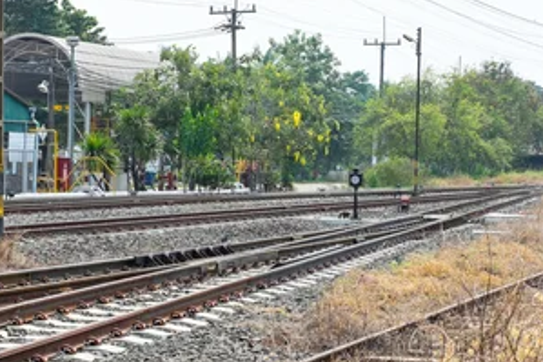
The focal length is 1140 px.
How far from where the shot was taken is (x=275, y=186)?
209 ft

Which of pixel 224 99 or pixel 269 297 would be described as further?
pixel 224 99

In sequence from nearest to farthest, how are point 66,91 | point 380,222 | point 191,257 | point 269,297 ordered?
point 269,297
point 191,257
point 380,222
point 66,91

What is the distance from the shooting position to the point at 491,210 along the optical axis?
37.0 metres

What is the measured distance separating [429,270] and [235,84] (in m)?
40.2

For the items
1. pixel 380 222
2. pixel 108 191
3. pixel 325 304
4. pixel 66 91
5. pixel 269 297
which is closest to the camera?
pixel 325 304

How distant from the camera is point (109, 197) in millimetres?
40149

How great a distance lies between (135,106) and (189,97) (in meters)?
2.92

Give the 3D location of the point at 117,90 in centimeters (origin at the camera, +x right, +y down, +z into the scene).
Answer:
(-776, -456, 5724)

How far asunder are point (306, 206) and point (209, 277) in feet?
62.0

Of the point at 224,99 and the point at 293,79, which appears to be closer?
the point at 224,99

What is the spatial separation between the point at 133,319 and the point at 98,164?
38.2 metres

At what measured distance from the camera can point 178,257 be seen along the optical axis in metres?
18.2

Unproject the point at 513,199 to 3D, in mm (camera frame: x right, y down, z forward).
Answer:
(9469, 716, 44993)

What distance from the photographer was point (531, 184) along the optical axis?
76.4 metres

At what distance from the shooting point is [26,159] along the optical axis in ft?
141

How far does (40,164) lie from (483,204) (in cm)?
2025

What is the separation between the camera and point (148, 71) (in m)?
56.7

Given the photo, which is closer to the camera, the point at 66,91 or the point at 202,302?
the point at 202,302

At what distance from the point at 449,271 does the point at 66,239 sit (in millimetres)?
7678

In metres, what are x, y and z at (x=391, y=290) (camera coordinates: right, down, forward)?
(1.53, 1.40, 14.63)

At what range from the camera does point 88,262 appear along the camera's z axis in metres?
16.7

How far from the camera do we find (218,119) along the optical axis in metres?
54.5
